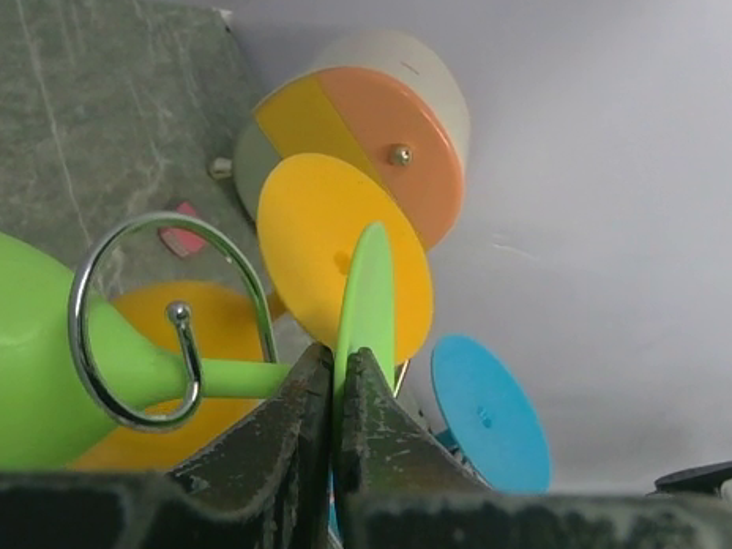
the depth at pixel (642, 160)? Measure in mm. Roughly 815 mm.
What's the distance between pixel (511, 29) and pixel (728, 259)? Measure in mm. Best guess: 382 mm.
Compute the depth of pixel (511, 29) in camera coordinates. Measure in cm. Somewhere near 83.0 cm.
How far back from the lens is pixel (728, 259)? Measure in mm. Pixel (728, 259) sits about 810 mm away.
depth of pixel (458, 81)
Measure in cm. Estimated at 86.8 cm.
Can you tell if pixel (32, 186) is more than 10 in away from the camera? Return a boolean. True
